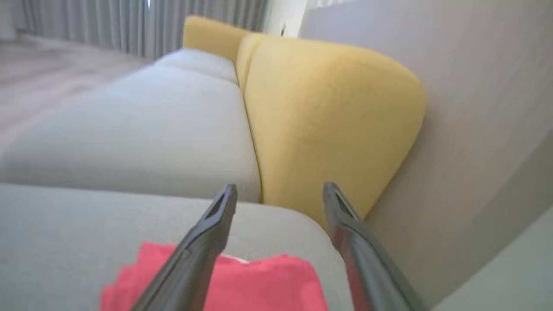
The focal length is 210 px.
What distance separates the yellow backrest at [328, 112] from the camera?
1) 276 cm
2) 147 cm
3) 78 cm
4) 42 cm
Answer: 4
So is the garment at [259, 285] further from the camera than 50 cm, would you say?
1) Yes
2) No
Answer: 2
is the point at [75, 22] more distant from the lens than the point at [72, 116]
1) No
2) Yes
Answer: 2
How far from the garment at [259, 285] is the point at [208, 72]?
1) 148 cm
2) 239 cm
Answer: 1
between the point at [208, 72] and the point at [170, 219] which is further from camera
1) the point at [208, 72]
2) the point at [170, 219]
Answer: 1
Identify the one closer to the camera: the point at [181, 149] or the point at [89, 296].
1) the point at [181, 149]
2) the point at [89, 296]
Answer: 2
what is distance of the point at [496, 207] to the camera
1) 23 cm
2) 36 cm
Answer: 2
